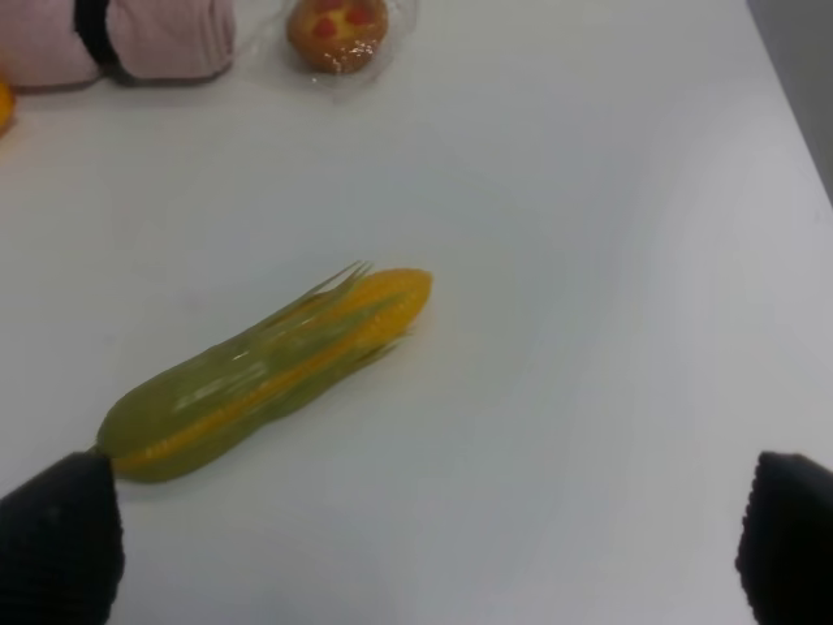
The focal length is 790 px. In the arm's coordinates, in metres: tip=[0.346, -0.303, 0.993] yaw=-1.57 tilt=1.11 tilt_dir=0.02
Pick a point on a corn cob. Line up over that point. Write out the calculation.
Corn cob: at (260, 371)
Spot straight below the gripper: below the picture
Offset right in the picture ≈ -0.081 m
Offset up in the picture ≈ 0.178 m
Picture right, in the arm's axes = (cos(yaw), sin(yaw)) = (cos(-1.57), sin(-1.57)) = (0.001, -1.000)
Picture up, in the arm's axes = (-sin(yaw), cos(yaw)) = (1.000, 0.001)
Move = offset right × picture right + offset up × picture up = -0.081 × (0.001, -1.000) + 0.178 × (1.000, 0.001) = (0.178, 0.081) m
New position = tip + move = (0.346, -0.303) + (0.178, 0.081) = (0.524, -0.222) m
Distance to move = √(0.178² + 0.081²) = 0.196 m
Lined up already (within 0.02 m)? 0.196 ≥ 0.02, so no
